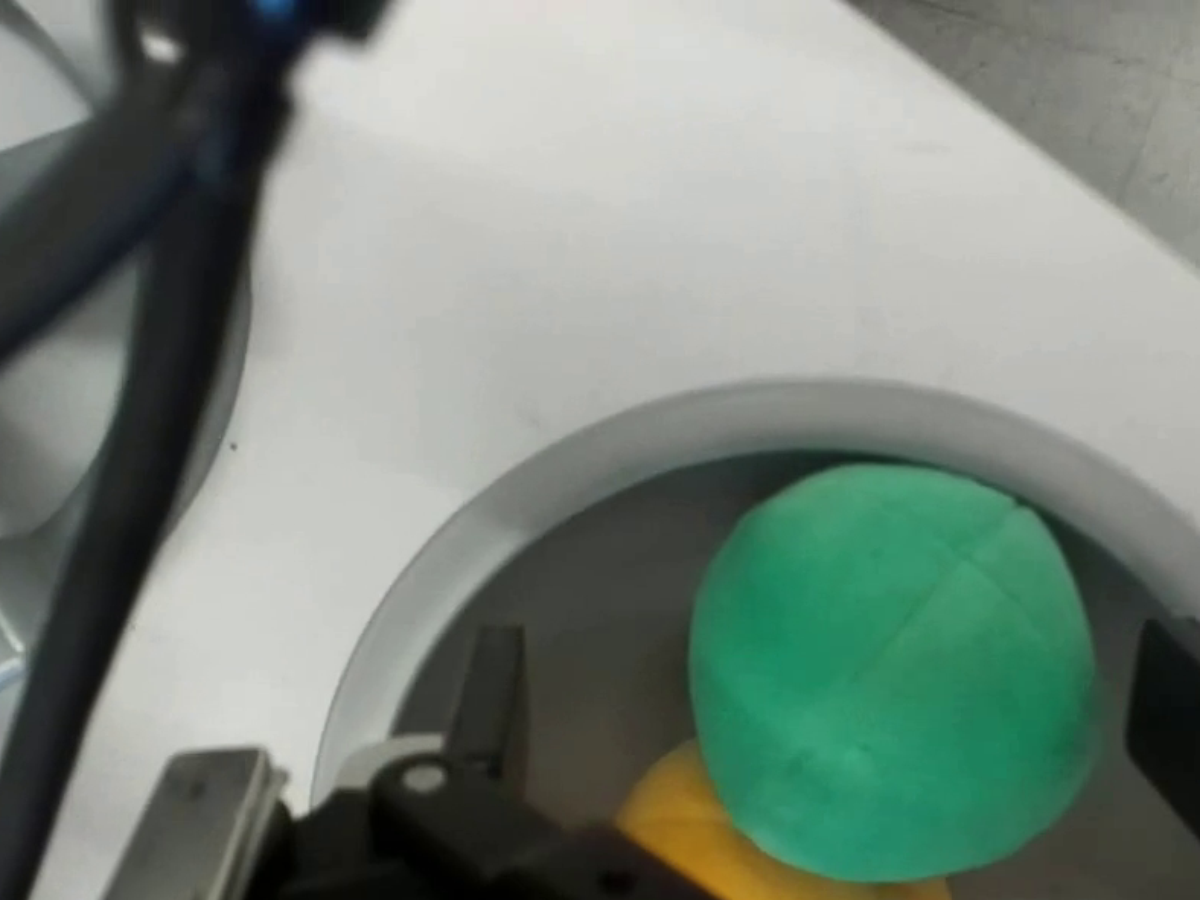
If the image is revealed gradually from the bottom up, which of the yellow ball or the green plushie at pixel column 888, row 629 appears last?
The green plushie.
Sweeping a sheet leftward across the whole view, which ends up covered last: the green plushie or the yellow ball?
The yellow ball.
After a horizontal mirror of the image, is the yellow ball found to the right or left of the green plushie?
Right.
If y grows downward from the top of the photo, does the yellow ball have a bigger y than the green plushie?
Yes.
